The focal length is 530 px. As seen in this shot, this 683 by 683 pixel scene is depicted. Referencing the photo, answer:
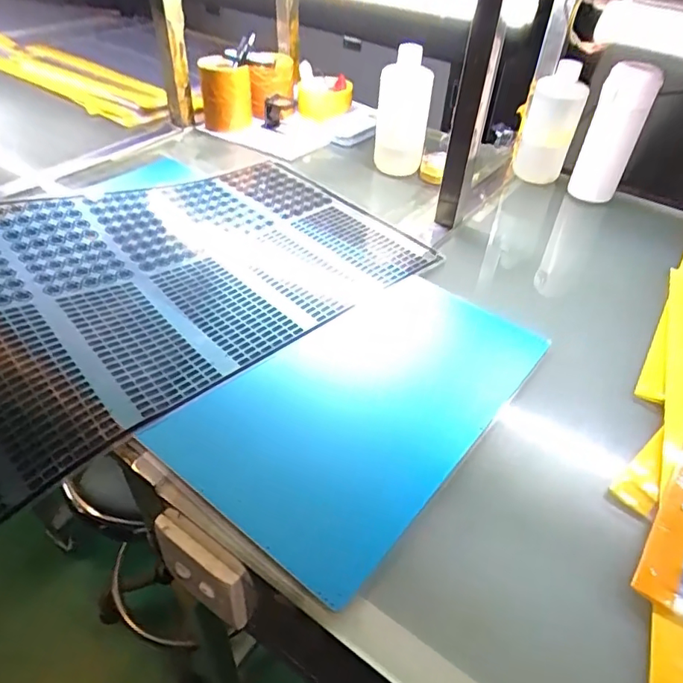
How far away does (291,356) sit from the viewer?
0.75 m

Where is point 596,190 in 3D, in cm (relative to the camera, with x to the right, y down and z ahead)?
(37.9, -22.4, 79.3)

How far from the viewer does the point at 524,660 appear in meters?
0.33

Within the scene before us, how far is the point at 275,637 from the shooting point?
1.447 feet

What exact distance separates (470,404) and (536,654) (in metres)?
0.33

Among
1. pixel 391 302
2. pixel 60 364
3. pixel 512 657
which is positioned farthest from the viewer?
pixel 391 302

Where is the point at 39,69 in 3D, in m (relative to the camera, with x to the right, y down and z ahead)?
(-0.657, -0.592, 1.164)

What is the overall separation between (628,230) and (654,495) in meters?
0.49

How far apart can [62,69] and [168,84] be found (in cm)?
37.5

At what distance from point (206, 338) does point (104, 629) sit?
82.5cm

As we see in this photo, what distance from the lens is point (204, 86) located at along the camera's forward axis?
923 mm

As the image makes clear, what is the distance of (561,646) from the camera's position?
33.6 cm

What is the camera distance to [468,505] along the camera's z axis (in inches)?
16.09

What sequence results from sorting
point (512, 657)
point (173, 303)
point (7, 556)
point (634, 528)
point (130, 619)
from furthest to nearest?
point (7, 556) → point (130, 619) → point (173, 303) → point (634, 528) → point (512, 657)

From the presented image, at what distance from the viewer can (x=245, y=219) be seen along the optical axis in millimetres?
702

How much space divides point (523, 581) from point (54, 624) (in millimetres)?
1027

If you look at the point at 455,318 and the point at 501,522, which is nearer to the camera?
the point at 501,522

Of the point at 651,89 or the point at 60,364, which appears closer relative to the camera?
the point at 60,364

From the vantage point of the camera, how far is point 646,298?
762mm

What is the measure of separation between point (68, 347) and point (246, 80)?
2.172 feet

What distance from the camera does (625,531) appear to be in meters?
0.39

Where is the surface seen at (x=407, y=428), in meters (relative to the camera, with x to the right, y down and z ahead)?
(0.087, 0.115, 0.704)

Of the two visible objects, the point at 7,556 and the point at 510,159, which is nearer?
the point at 510,159
